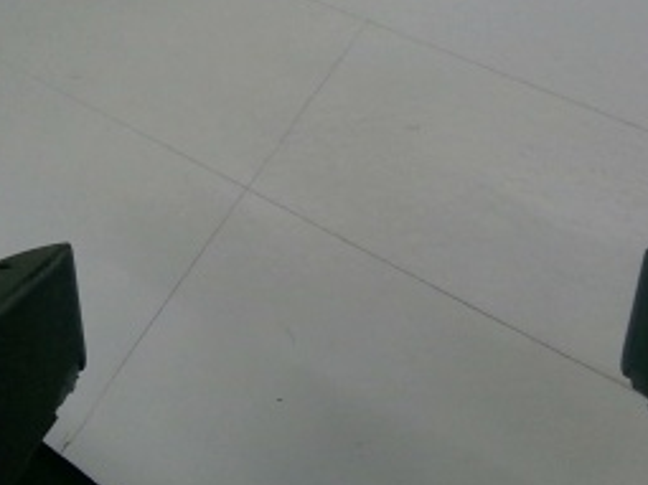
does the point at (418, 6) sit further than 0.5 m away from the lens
no
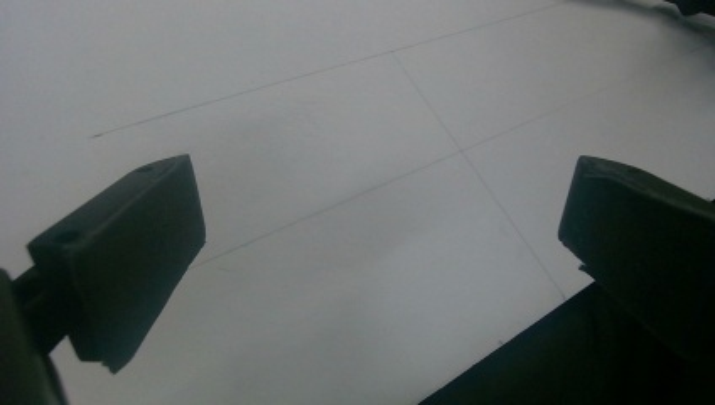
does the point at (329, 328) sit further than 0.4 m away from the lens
no
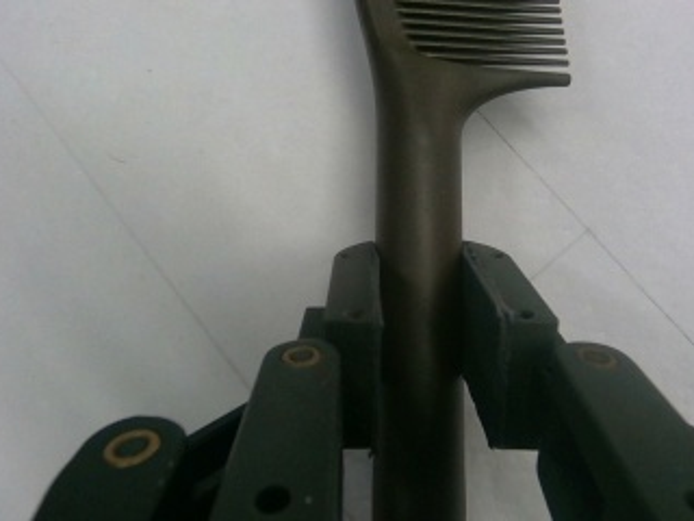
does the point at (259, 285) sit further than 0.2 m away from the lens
no
